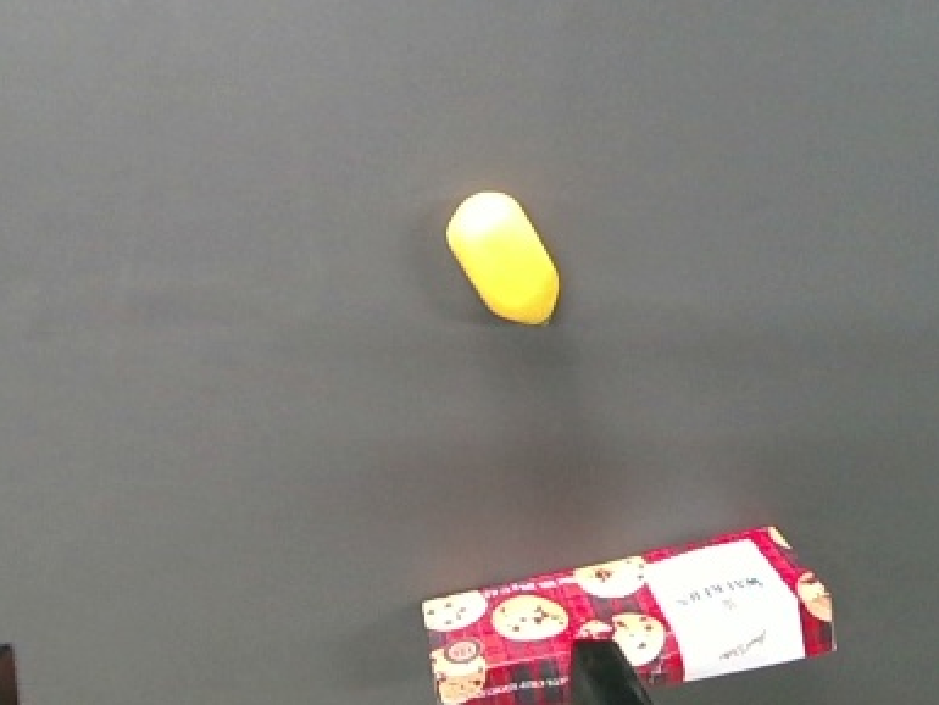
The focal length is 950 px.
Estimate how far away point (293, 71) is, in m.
0.556
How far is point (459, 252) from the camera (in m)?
0.552
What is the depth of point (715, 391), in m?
0.602
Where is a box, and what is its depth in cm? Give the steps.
Pixel: (730, 603)
Edge pixels: (433, 666), (822, 584)
Apparent size = √((822 - 433)² + (666 - 584)²) = 398 px
Real size ≈ 24.7 cm
Depth = focal length · real size / apparent size = 950 · 24.7 / 398 = 59.0 cm
